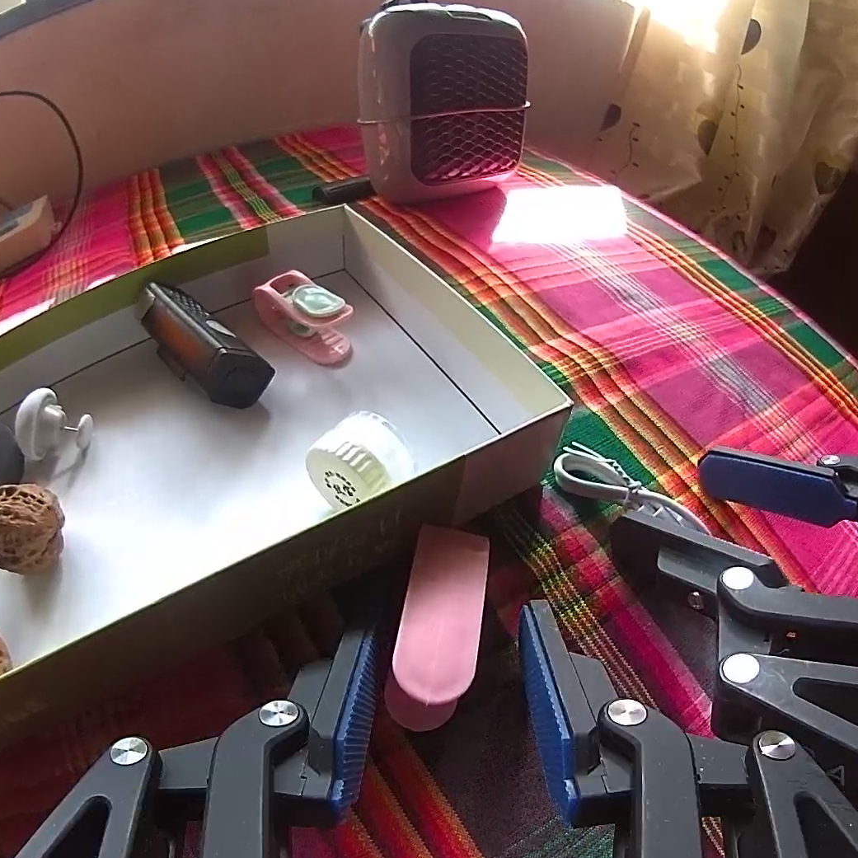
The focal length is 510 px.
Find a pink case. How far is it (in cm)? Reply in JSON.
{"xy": [438, 642], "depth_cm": 10.4}
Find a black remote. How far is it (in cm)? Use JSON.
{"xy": [199, 349], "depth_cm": 14.6}
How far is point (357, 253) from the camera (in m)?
0.204
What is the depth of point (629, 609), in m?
0.138
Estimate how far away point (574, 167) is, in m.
0.382
